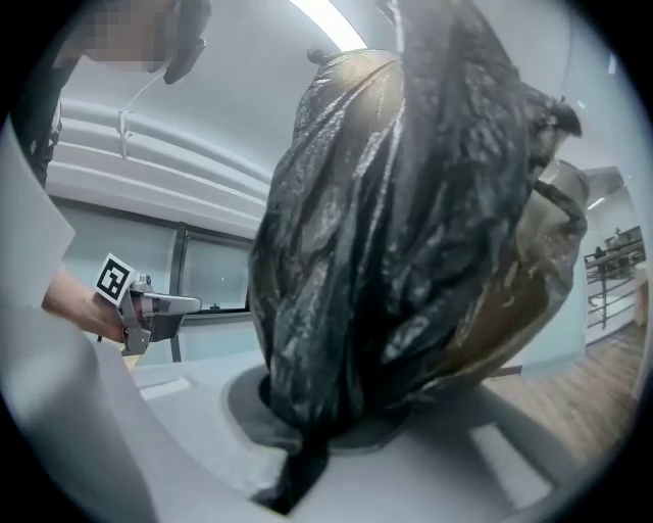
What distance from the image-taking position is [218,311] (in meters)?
1.424

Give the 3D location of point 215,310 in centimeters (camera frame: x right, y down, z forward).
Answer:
(-122.5, 53.7, 142.2)

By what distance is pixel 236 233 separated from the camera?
154.8cm

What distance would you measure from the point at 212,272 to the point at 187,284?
306 millimetres

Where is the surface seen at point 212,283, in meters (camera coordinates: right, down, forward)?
(-1.283, 0.252, 1.472)

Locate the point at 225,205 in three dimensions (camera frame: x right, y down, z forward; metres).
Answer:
(-0.955, -0.515, 1.244)

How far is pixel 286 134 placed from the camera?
81.5 cm

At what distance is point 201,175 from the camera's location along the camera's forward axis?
875 mm

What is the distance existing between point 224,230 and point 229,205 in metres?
0.306

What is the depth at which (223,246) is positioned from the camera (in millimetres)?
1561

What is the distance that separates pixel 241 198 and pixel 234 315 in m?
1.196

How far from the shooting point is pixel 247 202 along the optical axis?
134.9 cm

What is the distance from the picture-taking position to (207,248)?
1410mm

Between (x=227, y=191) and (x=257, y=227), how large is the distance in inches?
19.39

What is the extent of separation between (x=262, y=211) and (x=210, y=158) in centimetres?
78.8

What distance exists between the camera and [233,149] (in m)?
0.808

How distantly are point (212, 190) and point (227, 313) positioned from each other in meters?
1.214

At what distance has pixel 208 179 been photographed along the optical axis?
0.940 metres
